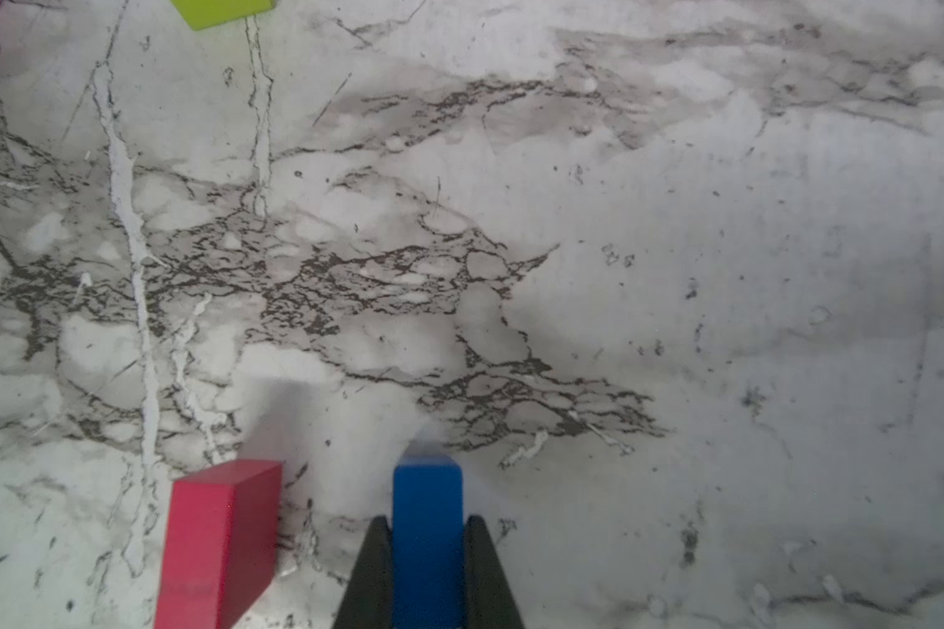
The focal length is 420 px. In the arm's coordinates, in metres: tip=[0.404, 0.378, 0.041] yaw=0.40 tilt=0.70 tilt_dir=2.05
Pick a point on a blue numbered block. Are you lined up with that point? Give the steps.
Blue numbered block: at (427, 496)
Spot straight below the gripper: (427, 542)
Error right in the image ≈ 0.000 m
Error up in the image ≈ 0.011 m
Image right, in the arm's axes = (cos(yaw), sin(yaw)) = (cos(0.40), sin(0.40)) = (0.921, 0.389)
Image up, in the arm's axes = (-sin(yaw), cos(yaw)) = (-0.389, 0.921)
Move = error right * image right + error up * image up = 0.000 * (0.921, 0.389) + 0.011 * (-0.389, 0.921) = (-0.004, 0.010) m
New position = tip + move = (0.404, 0.378) + (-0.004, 0.010) = (0.400, 0.388) m
Length of the move = sqrt((-0.004)^2 + 0.010^2) = 0.011 m
Lined up (within 0.02 m)? 0.011 < 0.02, so yes
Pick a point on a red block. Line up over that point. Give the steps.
Red block: at (221, 547)
Spot straight below the gripper: (427, 542)
Error right in the image ≈ -0.044 m
Error up in the image ≈ 0.000 m
Image right, in the arm's axes = (cos(yaw), sin(yaw)) = (cos(0.40), sin(0.40)) = (0.921, 0.389)
Image up, in the arm's axes = (-sin(yaw), cos(yaw)) = (-0.389, 0.921)
Move = error right * image right + error up * image up = -0.044 * (0.921, 0.389) + 0.000 * (-0.389, 0.921) = (-0.041, -0.017) m
New position = tip + move = (0.404, 0.378) + (-0.041, -0.017) = (0.363, 0.361) m
Length of the move = sqrt((-0.041)^2 + (-0.017)^2) = 0.044 m
Already lined up (within 0.02 m)? 0.044 >= 0.02, so no
